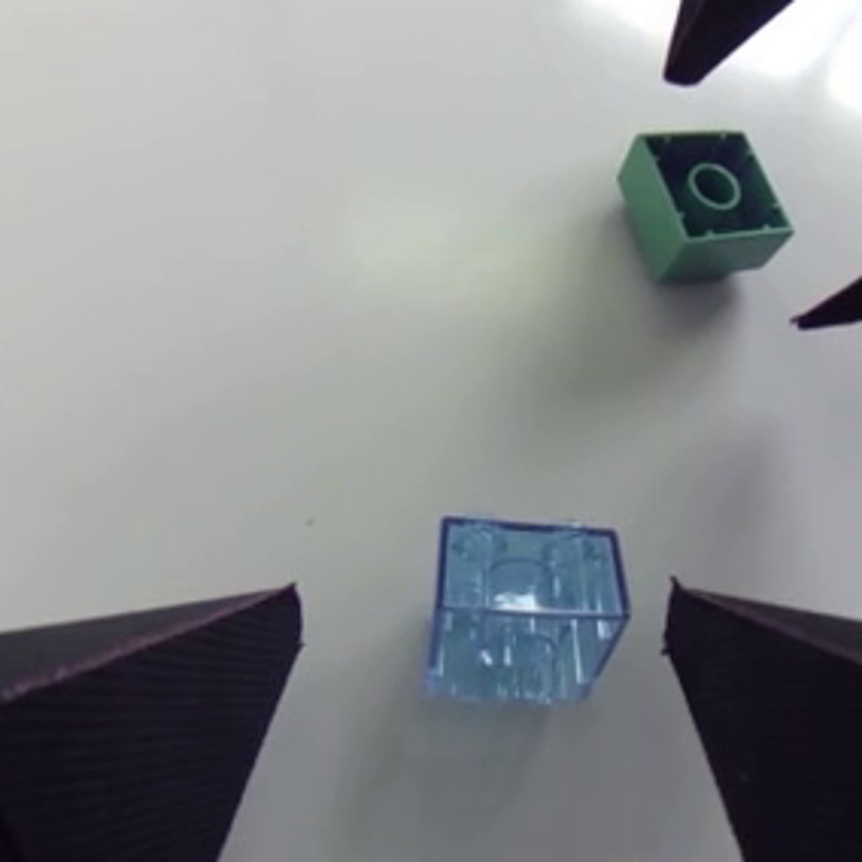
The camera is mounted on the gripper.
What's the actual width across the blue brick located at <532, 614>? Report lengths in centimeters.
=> 3.2 centimeters or so.
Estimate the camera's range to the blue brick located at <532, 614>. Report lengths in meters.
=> 0.112 meters or so.
